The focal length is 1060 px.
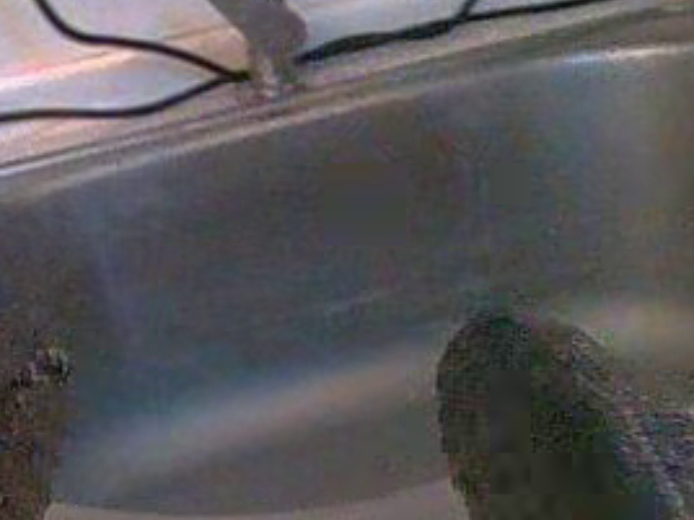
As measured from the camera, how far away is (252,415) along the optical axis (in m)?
0.57

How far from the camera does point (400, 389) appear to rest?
0.60m

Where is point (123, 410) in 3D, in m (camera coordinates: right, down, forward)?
(-0.117, 0.079, 0.537)

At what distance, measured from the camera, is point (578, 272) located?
24.70 inches

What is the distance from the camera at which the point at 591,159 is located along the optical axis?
2.010ft

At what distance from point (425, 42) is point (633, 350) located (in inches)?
8.67

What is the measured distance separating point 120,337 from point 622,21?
13.81 inches

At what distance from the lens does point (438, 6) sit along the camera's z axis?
2.218ft

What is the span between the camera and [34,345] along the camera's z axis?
0.292ft

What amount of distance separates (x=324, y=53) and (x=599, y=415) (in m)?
0.57

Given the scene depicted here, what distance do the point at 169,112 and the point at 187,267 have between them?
101mm

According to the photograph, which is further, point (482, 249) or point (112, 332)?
point (482, 249)

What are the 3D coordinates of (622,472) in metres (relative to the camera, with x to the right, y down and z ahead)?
(0.019, 0.015, 0.076)

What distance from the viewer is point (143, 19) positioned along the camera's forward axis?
602mm

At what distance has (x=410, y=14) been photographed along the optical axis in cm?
66.9

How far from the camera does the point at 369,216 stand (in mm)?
588

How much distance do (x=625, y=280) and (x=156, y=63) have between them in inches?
11.59

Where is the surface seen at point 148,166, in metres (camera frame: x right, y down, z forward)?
(-0.102, -0.048, 0.530)

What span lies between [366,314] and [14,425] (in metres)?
0.52
